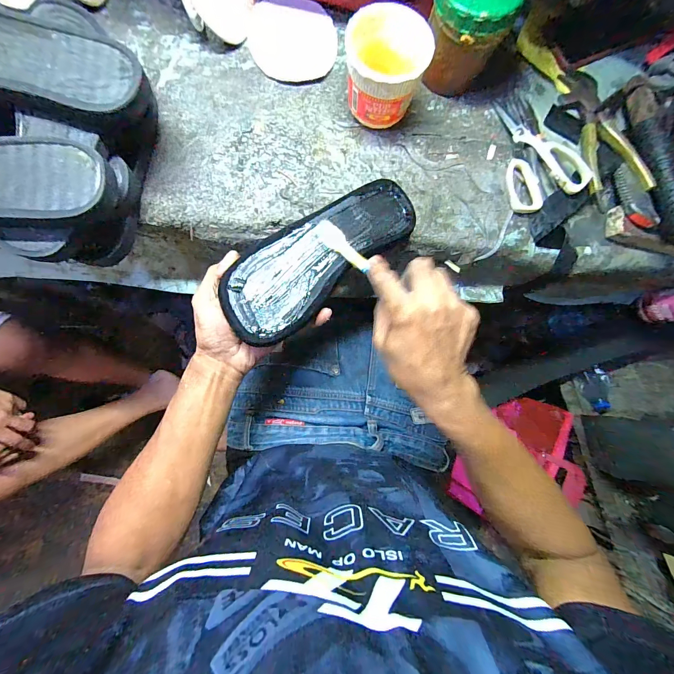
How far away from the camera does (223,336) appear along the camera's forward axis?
33.0 centimetres

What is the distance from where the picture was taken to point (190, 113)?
15.44 inches

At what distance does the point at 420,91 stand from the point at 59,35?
395 millimetres

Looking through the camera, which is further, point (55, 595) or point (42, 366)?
point (42, 366)

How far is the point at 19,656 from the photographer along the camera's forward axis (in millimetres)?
208

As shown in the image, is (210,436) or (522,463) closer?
(522,463)

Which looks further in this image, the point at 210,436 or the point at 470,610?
the point at 210,436

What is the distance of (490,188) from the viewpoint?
42.2 centimetres

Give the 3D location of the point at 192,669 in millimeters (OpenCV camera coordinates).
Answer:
(-74, 171, 161)

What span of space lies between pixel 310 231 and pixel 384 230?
0.085 meters

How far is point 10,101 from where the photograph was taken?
0.957ft

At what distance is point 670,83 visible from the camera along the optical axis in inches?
16.57

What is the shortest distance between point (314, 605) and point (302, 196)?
1.317ft

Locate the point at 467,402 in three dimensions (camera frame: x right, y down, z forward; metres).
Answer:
(0.120, 0.060, 0.290)

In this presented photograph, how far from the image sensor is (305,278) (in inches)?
13.51

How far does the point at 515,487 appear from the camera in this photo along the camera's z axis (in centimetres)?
29.8

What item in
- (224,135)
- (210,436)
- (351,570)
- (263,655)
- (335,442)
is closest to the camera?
(263,655)

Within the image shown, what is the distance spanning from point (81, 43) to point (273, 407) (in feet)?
1.494

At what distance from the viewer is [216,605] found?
195 millimetres

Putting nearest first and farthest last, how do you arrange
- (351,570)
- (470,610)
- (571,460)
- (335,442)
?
(470,610), (351,570), (335,442), (571,460)

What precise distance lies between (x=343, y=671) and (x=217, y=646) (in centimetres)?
7.0

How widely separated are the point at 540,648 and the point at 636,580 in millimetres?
690

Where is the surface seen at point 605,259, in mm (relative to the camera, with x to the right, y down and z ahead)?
(375, -109, 440)
